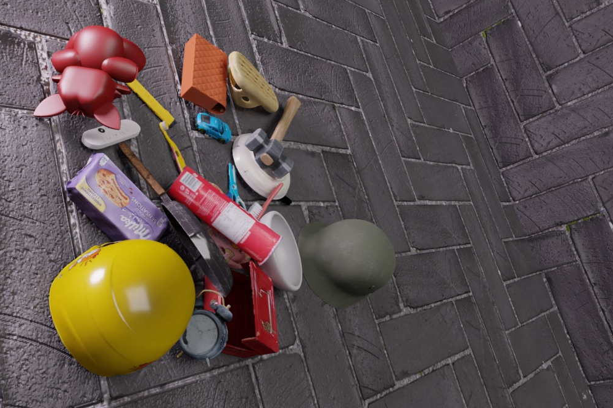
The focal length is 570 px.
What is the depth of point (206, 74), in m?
1.280
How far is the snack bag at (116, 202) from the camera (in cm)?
99.5
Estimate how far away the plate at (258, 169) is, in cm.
135.5
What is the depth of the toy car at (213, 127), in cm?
129.1
